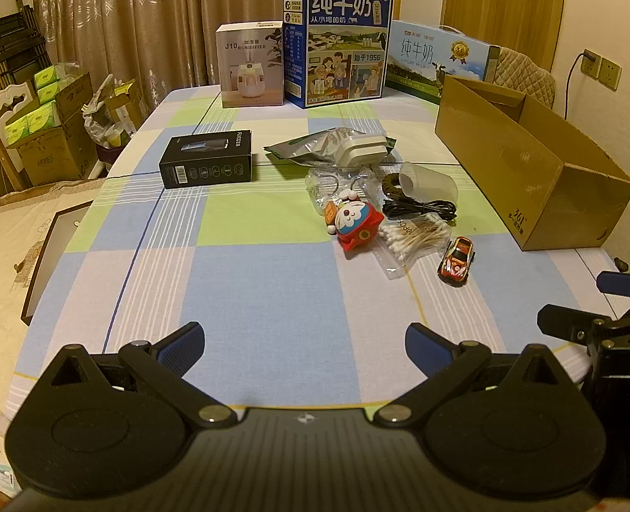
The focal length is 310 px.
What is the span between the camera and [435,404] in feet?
0.21

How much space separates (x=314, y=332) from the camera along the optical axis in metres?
0.25

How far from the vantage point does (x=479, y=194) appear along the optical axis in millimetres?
409

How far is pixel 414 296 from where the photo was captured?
0.913 ft

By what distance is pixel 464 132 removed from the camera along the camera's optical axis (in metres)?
0.44

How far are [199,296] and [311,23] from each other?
0.52 meters

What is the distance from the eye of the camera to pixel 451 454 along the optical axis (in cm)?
4.4

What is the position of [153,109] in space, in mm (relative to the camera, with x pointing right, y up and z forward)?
(-904, 829, 1423)

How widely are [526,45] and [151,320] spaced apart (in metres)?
1.20

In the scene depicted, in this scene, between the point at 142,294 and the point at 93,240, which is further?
the point at 93,240

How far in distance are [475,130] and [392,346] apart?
0.36 meters

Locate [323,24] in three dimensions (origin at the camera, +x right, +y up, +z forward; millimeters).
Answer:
(19, 443, 467)

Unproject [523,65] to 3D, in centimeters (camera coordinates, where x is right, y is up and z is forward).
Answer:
(67.1, 60.1, 67.0)

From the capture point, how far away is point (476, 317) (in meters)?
0.26

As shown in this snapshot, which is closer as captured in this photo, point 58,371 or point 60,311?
point 58,371

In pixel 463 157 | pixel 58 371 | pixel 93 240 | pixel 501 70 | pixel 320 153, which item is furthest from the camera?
pixel 501 70

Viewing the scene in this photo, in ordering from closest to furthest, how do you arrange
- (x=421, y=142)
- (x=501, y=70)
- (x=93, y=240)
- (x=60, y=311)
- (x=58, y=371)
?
(x=58, y=371), (x=60, y=311), (x=93, y=240), (x=421, y=142), (x=501, y=70)

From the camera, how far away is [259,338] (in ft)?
0.80

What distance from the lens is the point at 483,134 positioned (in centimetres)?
38.1

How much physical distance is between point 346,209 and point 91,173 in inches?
47.83

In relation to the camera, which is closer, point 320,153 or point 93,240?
point 93,240

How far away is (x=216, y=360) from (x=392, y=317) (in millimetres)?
154

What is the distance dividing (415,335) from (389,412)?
73mm
